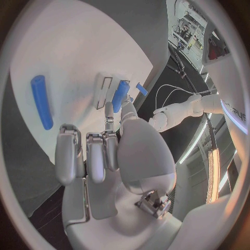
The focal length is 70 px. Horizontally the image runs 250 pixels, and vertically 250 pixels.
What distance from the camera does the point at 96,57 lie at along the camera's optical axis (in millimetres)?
73

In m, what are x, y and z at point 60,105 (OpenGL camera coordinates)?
(-0.083, 0.020, -0.070)

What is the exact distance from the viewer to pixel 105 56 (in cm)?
8.1

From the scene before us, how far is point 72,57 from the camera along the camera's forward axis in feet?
0.162

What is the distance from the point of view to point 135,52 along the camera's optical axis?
12.2cm

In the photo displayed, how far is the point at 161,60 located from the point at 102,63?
397 mm

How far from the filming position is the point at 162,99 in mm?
626

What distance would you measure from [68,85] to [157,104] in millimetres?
759

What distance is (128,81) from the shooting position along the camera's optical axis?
145 millimetres

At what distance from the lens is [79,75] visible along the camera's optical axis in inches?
2.77

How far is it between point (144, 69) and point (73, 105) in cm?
24.4

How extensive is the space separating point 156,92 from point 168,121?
15.78 inches

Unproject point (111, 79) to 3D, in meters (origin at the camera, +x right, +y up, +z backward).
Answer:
(-0.018, 0.061, -0.110)

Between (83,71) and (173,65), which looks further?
(173,65)

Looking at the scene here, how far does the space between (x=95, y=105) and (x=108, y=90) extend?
0.036 meters

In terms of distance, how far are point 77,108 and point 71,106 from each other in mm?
13

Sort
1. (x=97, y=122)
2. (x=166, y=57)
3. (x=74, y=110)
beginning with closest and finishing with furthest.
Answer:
(x=74, y=110) → (x=97, y=122) → (x=166, y=57)

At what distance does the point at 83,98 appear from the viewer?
0.098m

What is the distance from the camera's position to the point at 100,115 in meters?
0.178

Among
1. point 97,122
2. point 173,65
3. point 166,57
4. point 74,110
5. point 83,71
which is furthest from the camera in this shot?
point 173,65

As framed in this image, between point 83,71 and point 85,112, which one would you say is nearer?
point 83,71

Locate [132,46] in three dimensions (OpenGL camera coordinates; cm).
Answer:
(1.9, 12.2, -10.5)

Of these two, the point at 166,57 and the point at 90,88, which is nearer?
the point at 90,88
